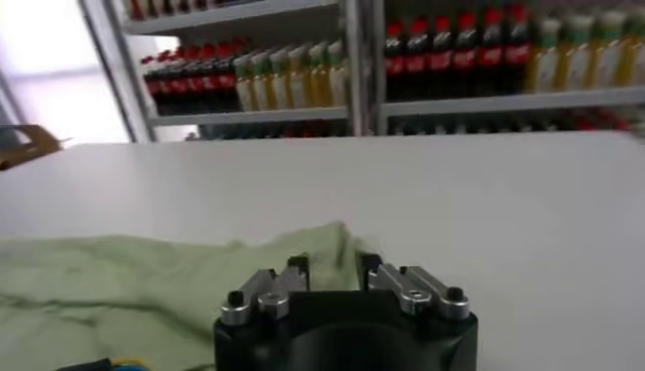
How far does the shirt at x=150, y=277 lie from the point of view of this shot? 0.331 meters.
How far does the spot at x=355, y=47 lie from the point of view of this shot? 0.969 meters.
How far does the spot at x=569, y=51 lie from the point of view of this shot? 0.910 meters.
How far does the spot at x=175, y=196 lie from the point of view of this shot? 0.512 meters.
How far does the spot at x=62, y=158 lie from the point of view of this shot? 0.773 meters.
